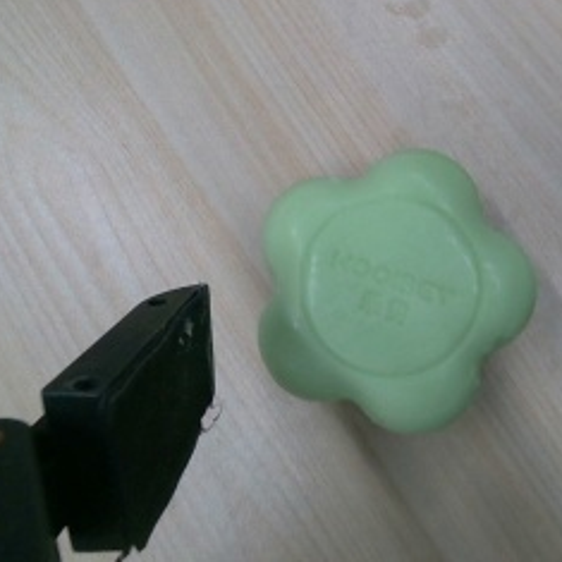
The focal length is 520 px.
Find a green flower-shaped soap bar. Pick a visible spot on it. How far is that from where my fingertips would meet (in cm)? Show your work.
Where the fingertips would meet: pixel (399, 305), depth ≈ 11.2 cm
Green flower-shaped soap bar: pixel (405, 283), depth ≈ 11.1 cm
Forward = object depth − fingertip depth = 11.1 − 11.2 = -0.1 cm
Right of the fingertips ≈ 0.1 cm
Down from the fingertips ≈ -0.5 cm
Distance = √(forward² + right² + down²) = √((-0.1)² + 0.1² + (-0.5)²) = 0.5 cm
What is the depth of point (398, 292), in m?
0.11
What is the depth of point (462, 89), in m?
0.15
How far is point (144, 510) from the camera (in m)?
0.07
